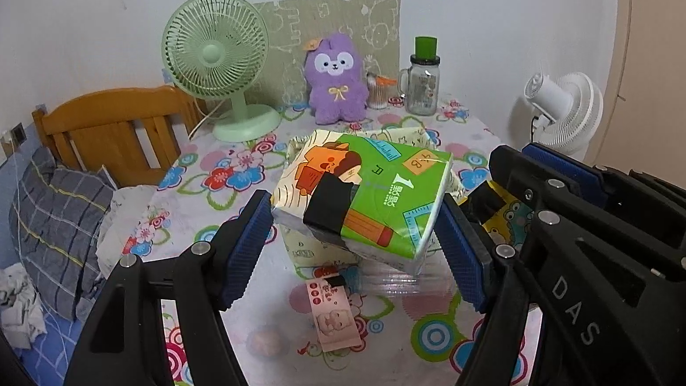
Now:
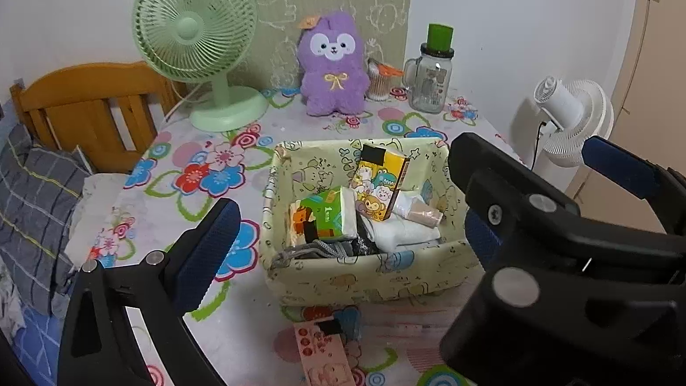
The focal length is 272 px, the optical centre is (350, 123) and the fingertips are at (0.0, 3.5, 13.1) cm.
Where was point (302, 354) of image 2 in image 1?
[312, 303]
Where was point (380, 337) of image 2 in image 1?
[379, 289]
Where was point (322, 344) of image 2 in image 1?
[329, 294]
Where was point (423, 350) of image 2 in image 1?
[416, 300]
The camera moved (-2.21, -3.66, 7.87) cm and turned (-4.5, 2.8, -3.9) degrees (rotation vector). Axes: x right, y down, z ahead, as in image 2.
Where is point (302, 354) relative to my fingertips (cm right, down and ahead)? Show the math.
Match in image 1: (312, 303)
Lens distortion: too large to triangulate
Depth by eye ≈ 17.1 cm
Right of the camera ≈ -4.3 cm
Down from the camera ≈ 20.3 cm
Offset = (right, down, depth) − fingertips = (-4.3, 20.3, 17.1) − (0.0, 3.5, 13.1) = (-4.3, 16.8, 4.0) cm
Would closing now pinch that exact spot? no
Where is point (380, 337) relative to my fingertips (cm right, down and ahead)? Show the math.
Match in image 1: (379, 289)
Lens distortion: too large to triangulate
Depth by eye ≈ 19.7 cm
Right of the camera ≈ 2.8 cm
Down from the camera ≈ 20.3 cm
Offset = (right, down, depth) − fingertips = (2.8, 20.3, 19.7) − (0.0, 3.5, 13.1) = (2.8, 16.8, 6.6) cm
Would closing now pinch that exact spot? no
